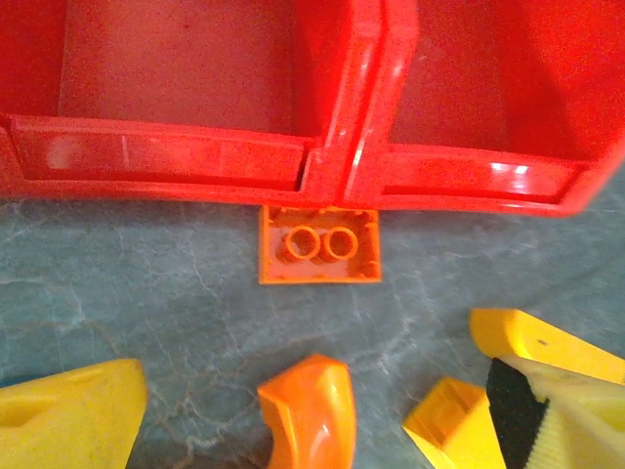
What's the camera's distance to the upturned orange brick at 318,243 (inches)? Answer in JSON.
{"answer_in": 6.1}

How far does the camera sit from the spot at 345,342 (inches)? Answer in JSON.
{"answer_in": 6.8}

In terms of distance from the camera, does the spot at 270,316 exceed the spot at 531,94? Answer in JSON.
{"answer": false}

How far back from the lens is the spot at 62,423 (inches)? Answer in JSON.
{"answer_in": 2.6}

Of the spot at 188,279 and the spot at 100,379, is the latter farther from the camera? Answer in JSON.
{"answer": false}

